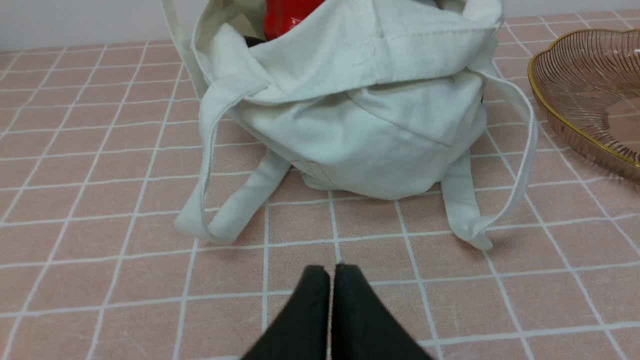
point (623,24) distance to camera: 0.562 meters
distance from camera to point (228,69): 0.270 meters
point (459,212) camera depth: 0.315 meters
point (96,55) observed depth: 0.500 meters
lens-to-point (365,167) distance: 0.261 meters
